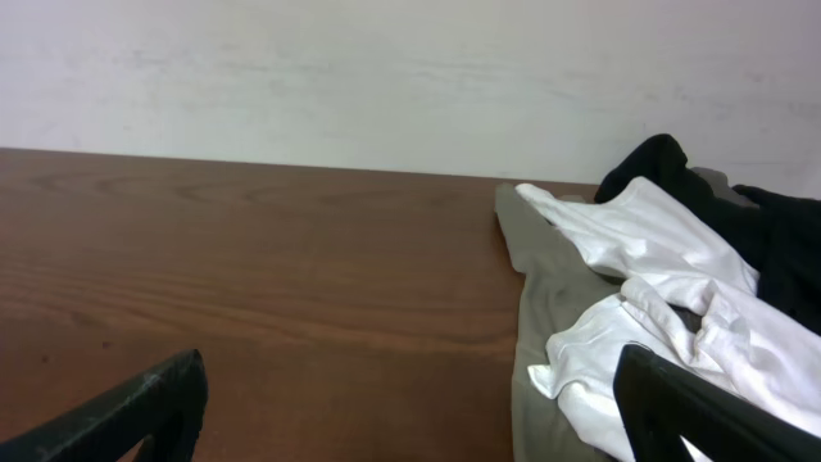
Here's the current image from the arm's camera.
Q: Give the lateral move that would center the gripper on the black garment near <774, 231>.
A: 34.0 centimeters right.
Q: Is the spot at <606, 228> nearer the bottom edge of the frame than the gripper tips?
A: No.
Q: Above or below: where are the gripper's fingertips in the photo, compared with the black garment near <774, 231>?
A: Below.
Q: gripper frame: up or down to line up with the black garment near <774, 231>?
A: Down.
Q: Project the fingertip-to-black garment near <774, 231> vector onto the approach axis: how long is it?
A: Approx. 27.9 centimeters.
